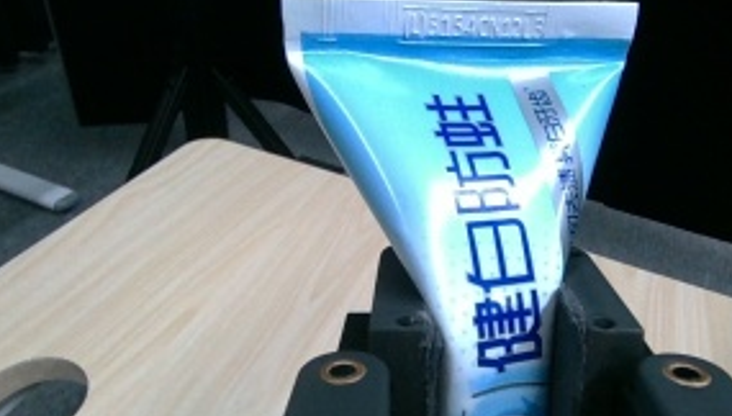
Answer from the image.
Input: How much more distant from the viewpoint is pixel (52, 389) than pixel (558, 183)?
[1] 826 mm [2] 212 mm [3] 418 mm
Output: [2]
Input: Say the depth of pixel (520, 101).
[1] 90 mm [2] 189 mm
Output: [1]
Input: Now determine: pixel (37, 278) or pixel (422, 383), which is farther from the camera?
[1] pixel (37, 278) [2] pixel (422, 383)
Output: [1]
